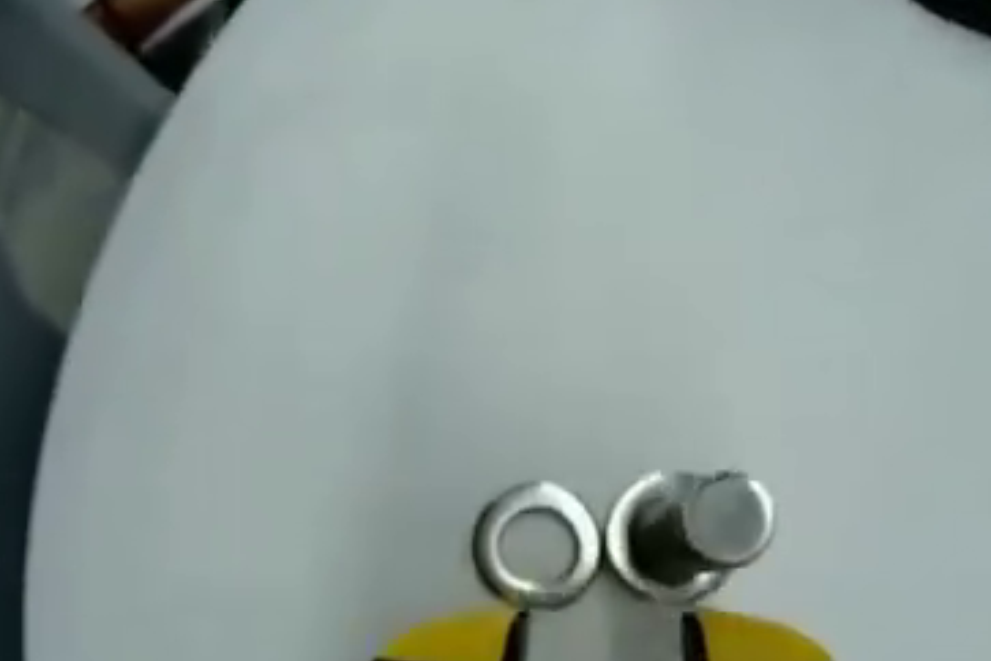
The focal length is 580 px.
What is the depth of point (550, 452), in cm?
16.5
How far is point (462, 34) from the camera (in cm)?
23.6
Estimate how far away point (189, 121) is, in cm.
21.5
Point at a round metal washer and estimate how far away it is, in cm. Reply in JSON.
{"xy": [536, 498], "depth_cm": 15.9}
